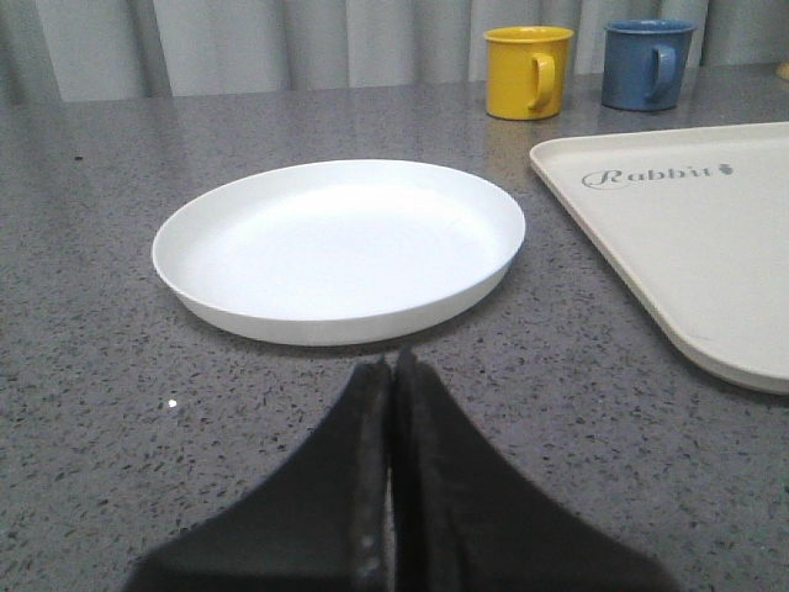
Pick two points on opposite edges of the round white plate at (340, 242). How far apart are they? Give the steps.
Real size ≈ 17.0 cm
Edge pixels: (154, 267), (524, 239)
Apparent size = √((524 - 154)² + (267 - 239)²) = 371 px
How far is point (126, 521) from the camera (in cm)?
17.7
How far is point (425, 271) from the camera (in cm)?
30.0
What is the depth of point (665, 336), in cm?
24.5
